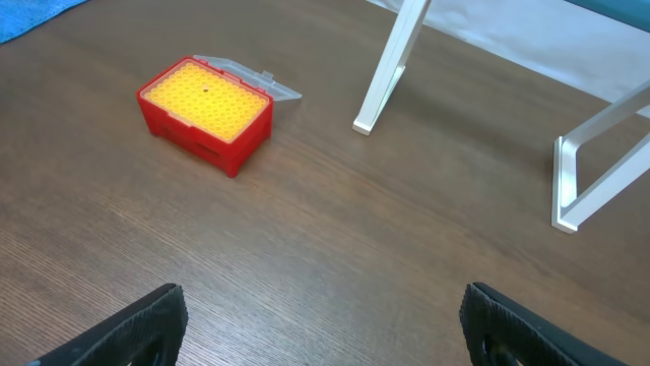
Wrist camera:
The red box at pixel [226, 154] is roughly 0.132 m across.
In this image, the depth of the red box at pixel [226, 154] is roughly 0.342 m.
